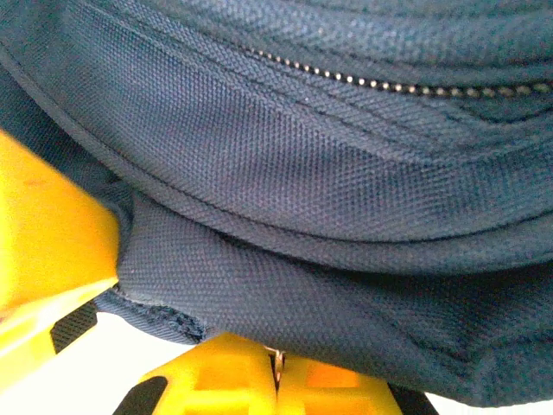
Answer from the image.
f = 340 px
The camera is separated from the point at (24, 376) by 0.104 m.
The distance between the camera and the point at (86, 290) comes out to 0.067 m.
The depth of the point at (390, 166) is 0.078 m.
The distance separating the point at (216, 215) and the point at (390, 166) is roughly 0.042 m.
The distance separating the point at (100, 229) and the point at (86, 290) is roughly 0.014 m.
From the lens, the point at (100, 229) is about 0.075 m away.
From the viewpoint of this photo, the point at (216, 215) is 0.080 m away.
